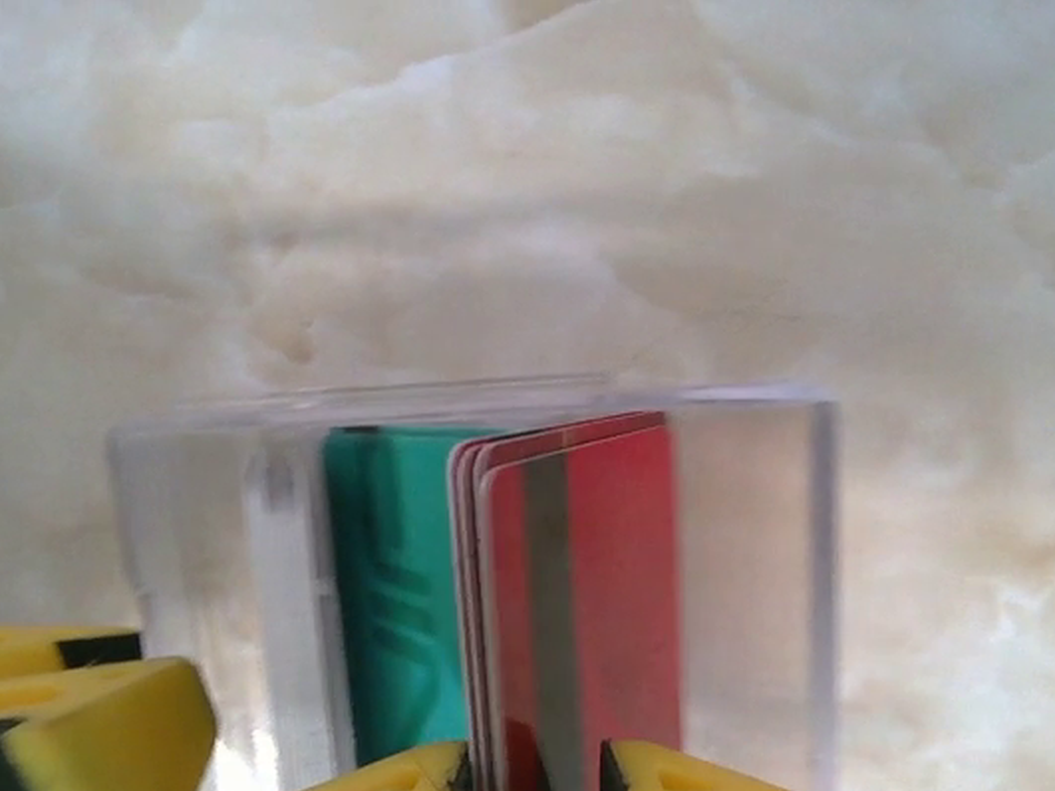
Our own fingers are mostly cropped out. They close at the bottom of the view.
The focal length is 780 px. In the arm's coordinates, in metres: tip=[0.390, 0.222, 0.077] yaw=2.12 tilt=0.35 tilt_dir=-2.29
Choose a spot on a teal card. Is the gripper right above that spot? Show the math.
Teal card: at (400, 597)
Going straight down, the gripper lands at: (542, 779)
Gap right in the image ~ -0.024 m
Gap up in the image ~ 0.015 m
Image right, in the arm's axes = (cos(yaw), sin(yaw)) = (cos(2.12), sin(2.12)) = (-0.522, 0.853)
Image up, in the arm's axes = (-sin(yaw), cos(yaw)) = (-0.853, -0.522)
Move = gap right * image right + gap up * image up = -0.024 * (-0.522, 0.853) + 0.015 * (-0.853, -0.522) = (0.000, -0.028) m
New position = tip + move = (0.390, 0.222) + (0.000, -0.028) = (0.390, 0.194) m
Length of the move = sqrt(0.000**2 + (-0.028)**2) = 0.028 m
Lined up (within 0.02 m)? 0.028 >= 0.02, so no
